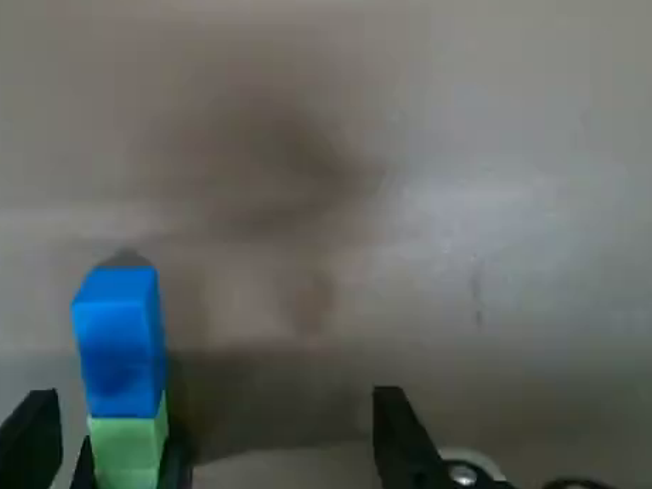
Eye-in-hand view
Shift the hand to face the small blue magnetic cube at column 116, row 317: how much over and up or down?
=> 2.5 centimeters left and 2.8 centimeters up in the gripper's own frame.
